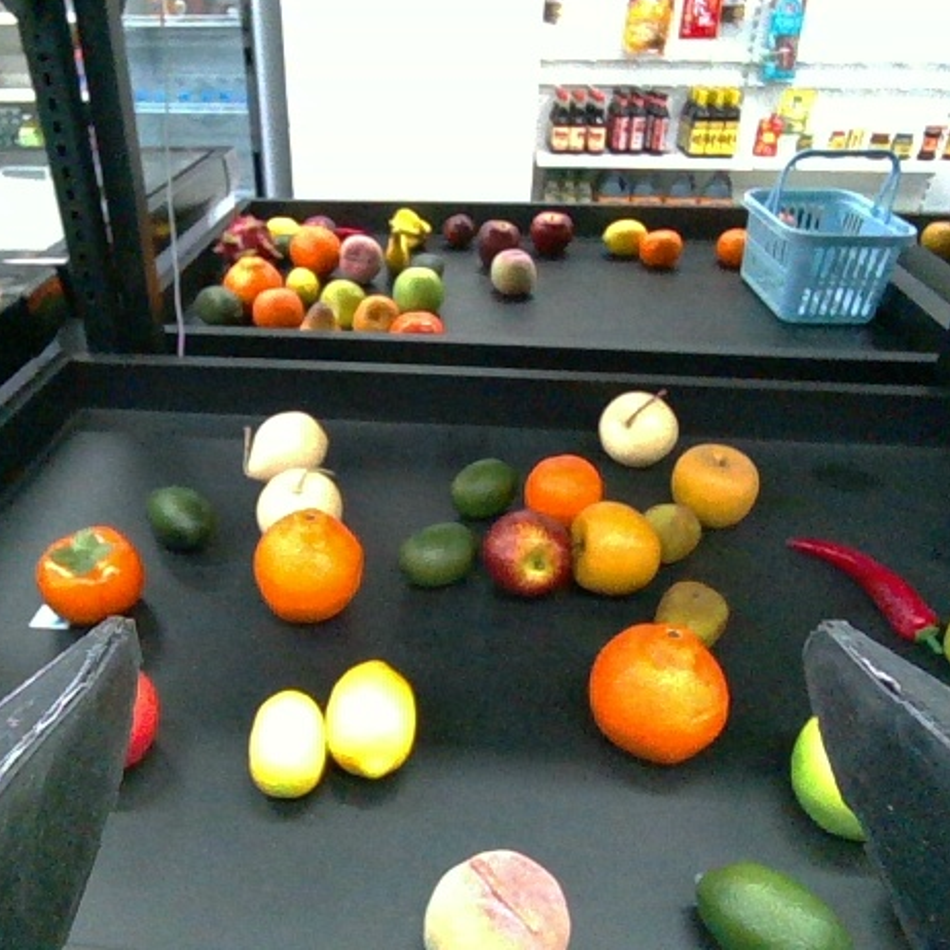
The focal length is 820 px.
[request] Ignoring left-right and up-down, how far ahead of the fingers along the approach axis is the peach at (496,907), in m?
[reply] 0.198 m
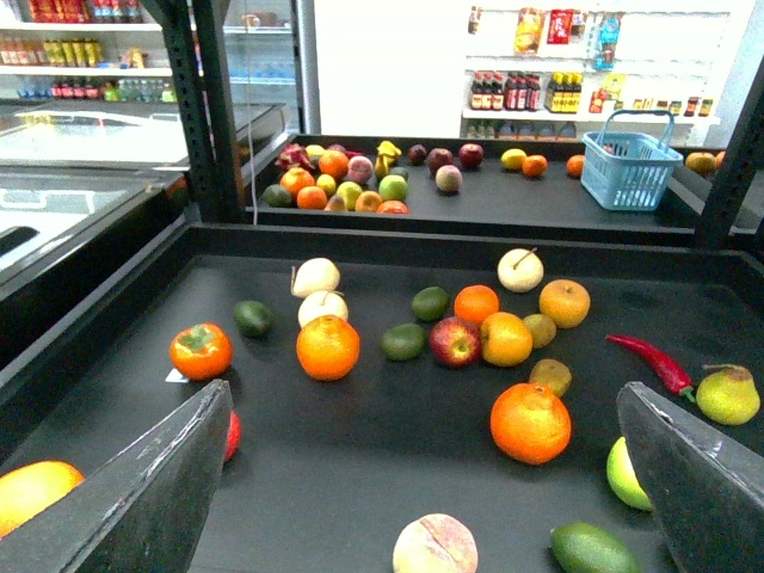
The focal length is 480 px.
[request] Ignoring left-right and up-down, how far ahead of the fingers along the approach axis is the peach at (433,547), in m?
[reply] 0.199 m
